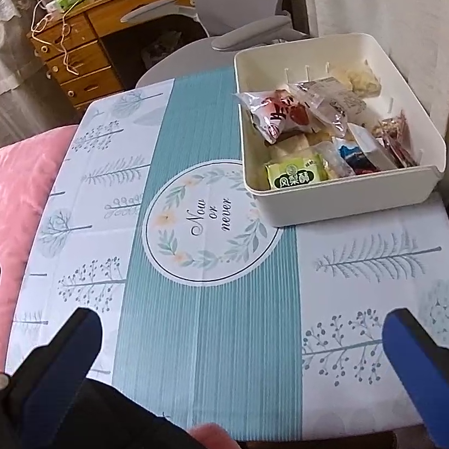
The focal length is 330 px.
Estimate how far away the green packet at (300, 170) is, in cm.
37.9
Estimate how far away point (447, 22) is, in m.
0.233
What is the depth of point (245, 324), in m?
0.358
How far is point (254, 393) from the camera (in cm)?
31.4
